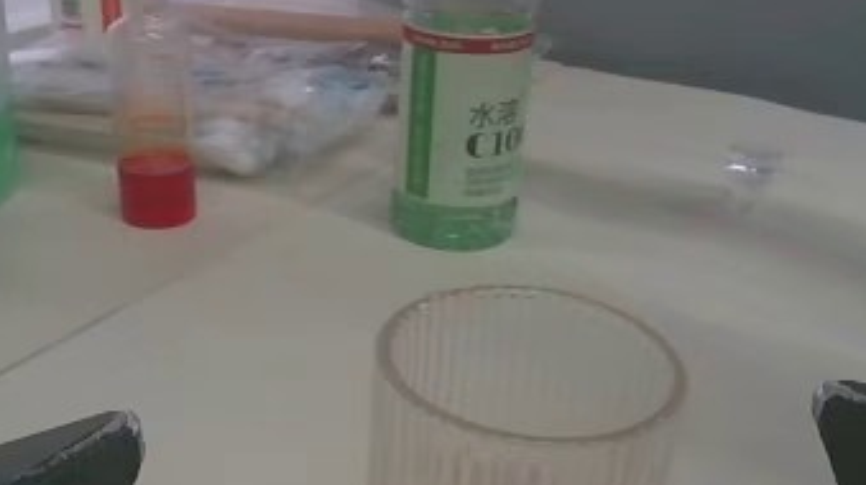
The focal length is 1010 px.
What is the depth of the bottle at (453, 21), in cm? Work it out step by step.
True size ≈ 5.6 cm
Opposite edges: (408, 19), (533, 26)
Size in the image = √((533 - 408)² + (26 - 19)²) = 125 px
Depth = focal length · true size / size in the image = 1010 · 5.6 / 125 = 45.2 cm
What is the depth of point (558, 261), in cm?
48.1
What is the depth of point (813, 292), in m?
0.46
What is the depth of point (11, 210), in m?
0.51
